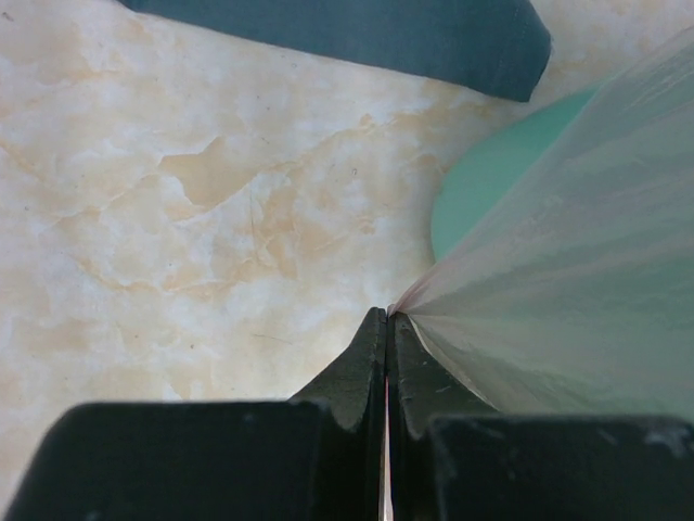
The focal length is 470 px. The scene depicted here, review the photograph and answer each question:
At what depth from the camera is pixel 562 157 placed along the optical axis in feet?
0.726

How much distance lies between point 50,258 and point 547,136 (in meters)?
0.238

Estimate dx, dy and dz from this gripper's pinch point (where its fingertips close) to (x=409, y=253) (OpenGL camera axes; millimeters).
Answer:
(19, 23, -92)

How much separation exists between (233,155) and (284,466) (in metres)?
0.209

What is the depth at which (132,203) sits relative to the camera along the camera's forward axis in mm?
221

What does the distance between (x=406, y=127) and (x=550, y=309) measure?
11.3 cm

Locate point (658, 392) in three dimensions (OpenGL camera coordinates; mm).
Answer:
(145, -61, -204)

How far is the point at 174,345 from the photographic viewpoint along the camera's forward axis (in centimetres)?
22.9

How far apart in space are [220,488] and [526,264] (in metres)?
0.205

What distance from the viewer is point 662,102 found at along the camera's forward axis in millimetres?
222

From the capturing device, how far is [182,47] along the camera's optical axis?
0.218 m

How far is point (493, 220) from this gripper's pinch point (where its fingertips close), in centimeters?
10.0

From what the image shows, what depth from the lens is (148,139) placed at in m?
0.219

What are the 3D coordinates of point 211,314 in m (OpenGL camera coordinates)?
(-0.064, -0.026, -0.230)

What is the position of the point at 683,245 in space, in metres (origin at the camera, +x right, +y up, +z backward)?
(0.162, 0.007, -0.211)

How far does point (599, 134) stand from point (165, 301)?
22.5cm

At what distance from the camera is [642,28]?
0.815 feet

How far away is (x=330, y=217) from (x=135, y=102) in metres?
0.101

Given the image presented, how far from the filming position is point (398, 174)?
23.6 cm

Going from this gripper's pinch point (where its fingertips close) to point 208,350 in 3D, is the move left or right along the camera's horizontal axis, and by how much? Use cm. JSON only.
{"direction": "left", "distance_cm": 7.9}

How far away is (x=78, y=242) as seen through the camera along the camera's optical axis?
0.219 meters

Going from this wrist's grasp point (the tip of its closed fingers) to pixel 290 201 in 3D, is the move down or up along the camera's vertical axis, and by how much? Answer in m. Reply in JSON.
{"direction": "up", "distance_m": 0.048}
